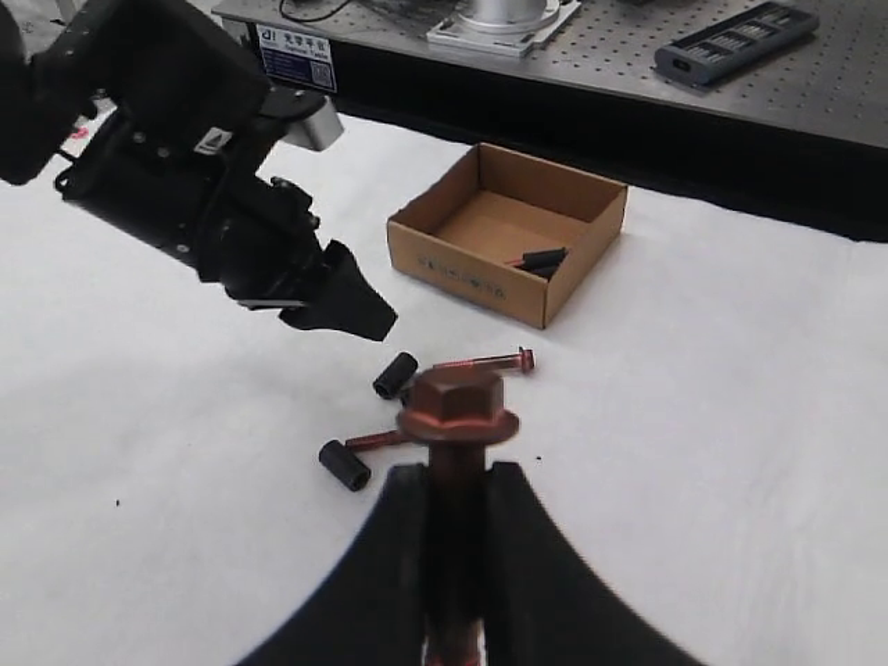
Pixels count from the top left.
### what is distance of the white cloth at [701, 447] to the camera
452mm

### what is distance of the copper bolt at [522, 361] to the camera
492mm

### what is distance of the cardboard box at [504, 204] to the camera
651mm

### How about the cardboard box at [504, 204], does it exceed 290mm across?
nope

